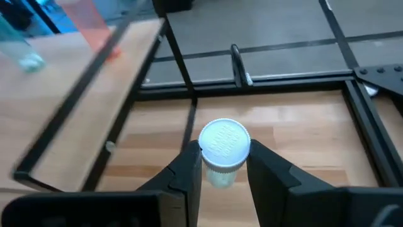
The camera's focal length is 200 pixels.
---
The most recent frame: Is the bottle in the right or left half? left
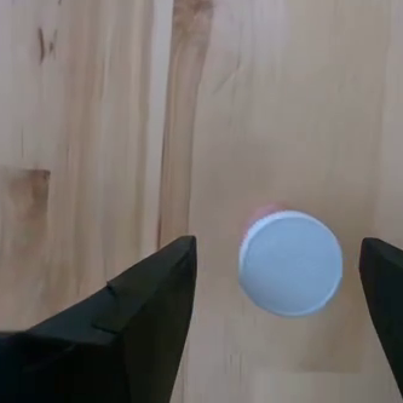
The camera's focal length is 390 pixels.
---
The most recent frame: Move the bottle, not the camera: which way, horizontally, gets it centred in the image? left
